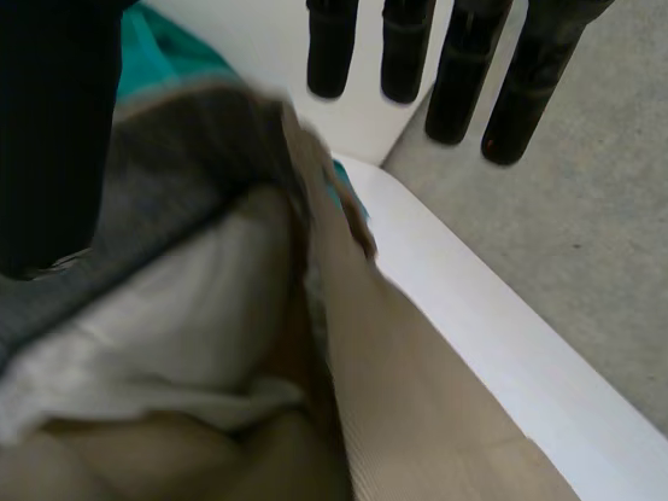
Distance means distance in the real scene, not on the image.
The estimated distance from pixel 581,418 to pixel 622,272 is 0.216 m.
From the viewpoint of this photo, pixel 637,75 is 0.588 m away.
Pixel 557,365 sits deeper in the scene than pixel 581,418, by 0.082 m.
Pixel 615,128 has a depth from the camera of 0.601 m.
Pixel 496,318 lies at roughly 0.548 m from the camera.
